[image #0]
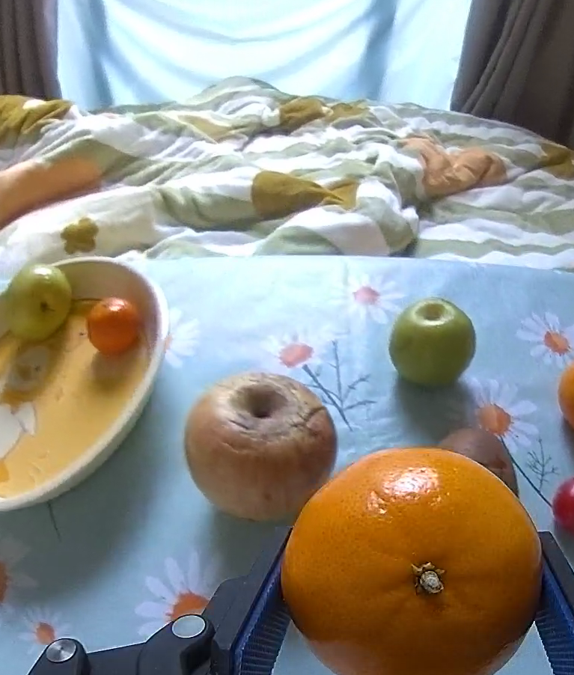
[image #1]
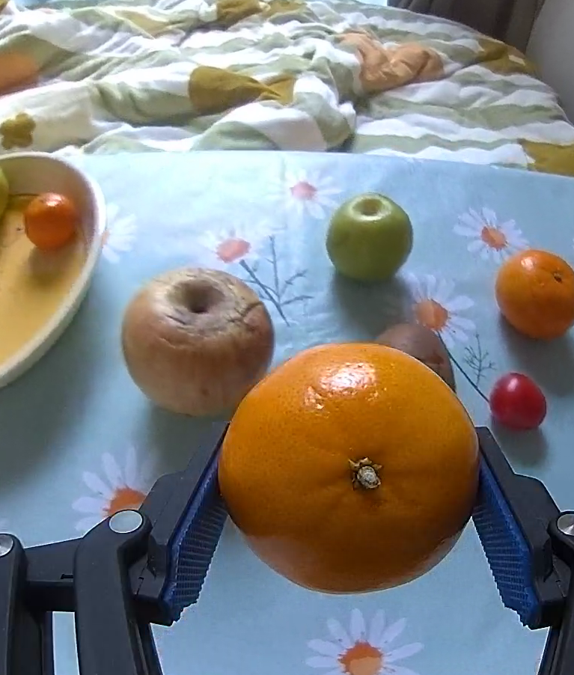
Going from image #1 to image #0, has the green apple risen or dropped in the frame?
dropped
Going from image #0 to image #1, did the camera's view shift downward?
yes
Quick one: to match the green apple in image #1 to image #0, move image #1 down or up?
down
